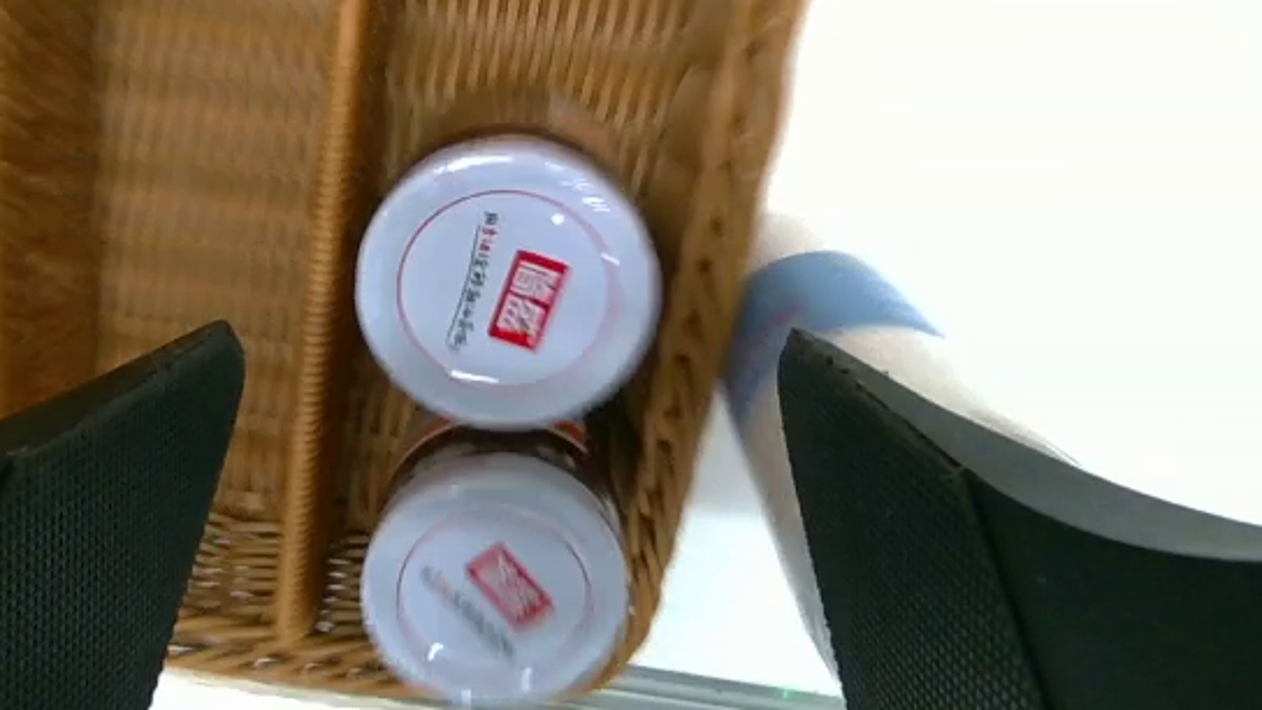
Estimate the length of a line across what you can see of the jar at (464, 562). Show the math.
Real span ≈ 5.8 cm
Opposite edges: (368, 559), (625, 568)
Apparent span = √((625 − 368)² + (568 − 559)²) = 257 px
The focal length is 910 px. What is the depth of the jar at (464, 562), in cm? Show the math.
Depth = focal length × real span / apparent span = 910 × 5.8 / 257 = 20.5 cm
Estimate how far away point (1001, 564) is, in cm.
7.7
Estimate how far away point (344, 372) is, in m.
0.273
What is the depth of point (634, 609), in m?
0.262
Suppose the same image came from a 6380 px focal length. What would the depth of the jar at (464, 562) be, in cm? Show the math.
Depth = focal length × real span / apparent span = 6380 × 5.8 / 257 = 144.0 cm
